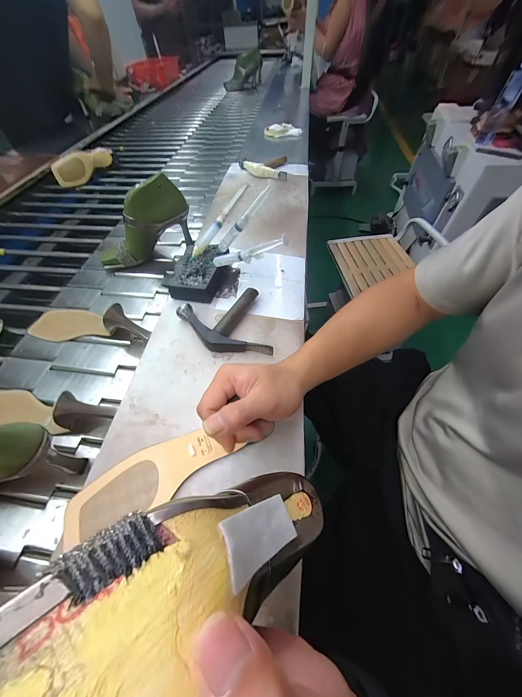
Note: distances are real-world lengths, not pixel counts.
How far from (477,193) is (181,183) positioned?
1219 mm

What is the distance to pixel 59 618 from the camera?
82mm

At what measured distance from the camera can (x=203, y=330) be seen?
0.373 m

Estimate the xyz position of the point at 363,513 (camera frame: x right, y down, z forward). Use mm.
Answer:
(176, 284, 418)

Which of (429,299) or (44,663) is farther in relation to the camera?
(429,299)

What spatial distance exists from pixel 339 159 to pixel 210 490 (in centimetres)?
259.5

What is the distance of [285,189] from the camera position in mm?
680

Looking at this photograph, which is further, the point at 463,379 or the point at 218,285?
the point at 218,285

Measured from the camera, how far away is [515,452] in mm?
211

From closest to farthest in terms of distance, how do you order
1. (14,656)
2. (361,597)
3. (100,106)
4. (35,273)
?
(14,656)
(361,597)
(35,273)
(100,106)

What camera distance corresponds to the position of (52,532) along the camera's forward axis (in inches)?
11.76

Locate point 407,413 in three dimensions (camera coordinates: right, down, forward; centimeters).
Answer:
(23.0, 10.2, 38.1)

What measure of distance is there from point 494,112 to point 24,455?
1708mm

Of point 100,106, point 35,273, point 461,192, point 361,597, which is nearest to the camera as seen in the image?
point 361,597

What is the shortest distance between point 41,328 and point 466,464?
0.715 m

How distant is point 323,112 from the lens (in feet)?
5.846

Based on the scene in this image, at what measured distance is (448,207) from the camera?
3.730 ft

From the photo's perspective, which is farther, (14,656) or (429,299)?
(429,299)

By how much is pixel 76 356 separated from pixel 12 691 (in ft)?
1.560

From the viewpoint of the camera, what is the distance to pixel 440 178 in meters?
1.170

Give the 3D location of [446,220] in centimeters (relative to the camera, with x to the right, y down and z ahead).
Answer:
(87.6, -60.4, 114.5)

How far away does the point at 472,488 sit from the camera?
25.7 cm

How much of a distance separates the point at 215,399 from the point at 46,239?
79.8cm
